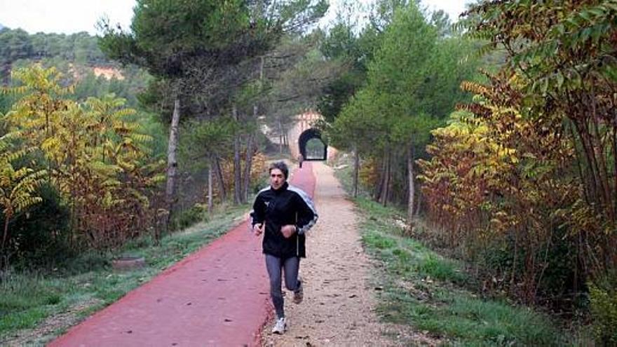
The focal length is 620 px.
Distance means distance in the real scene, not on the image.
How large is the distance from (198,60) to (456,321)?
43.3 ft

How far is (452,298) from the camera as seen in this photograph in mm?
8930

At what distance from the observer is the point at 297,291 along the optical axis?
666 centimetres

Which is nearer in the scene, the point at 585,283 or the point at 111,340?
the point at 111,340

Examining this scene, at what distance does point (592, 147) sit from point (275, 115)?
31176 millimetres

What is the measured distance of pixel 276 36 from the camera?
20.0 metres

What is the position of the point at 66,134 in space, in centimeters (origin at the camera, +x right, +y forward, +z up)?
(-559, 1427, 91)

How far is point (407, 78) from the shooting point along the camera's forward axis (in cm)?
2355

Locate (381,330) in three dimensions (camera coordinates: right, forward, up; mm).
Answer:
(798, 6711, -1710)

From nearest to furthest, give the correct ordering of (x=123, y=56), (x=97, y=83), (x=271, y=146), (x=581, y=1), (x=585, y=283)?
(x=581, y=1) → (x=585, y=283) → (x=123, y=56) → (x=97, y=83) → (x=271, y=146)

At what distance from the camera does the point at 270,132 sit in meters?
66.9

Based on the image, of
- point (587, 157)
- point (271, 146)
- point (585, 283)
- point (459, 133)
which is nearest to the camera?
point (587, 157)

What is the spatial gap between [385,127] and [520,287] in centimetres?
1452

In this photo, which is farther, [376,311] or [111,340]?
[376,311]

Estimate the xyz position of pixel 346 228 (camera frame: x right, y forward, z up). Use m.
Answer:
(1.10, 17.69, -1.59)

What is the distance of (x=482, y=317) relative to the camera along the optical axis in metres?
7.62

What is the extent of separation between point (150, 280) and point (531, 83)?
23.1 feet

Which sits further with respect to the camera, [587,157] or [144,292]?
[144,292]

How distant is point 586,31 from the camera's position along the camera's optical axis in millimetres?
3984

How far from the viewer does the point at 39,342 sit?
6125mm

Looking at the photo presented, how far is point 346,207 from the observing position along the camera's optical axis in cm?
2495

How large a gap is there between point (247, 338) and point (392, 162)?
25.8 metres

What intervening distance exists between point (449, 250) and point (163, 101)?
928cm
